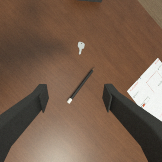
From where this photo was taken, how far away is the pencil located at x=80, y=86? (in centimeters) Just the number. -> 28.9
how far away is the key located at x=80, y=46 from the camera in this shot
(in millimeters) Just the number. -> 318
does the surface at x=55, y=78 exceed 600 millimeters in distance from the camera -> no
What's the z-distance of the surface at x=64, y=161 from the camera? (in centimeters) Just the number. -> 25.0
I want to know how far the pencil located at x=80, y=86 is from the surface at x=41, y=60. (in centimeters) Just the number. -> 12.8
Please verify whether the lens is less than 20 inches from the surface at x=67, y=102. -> yes
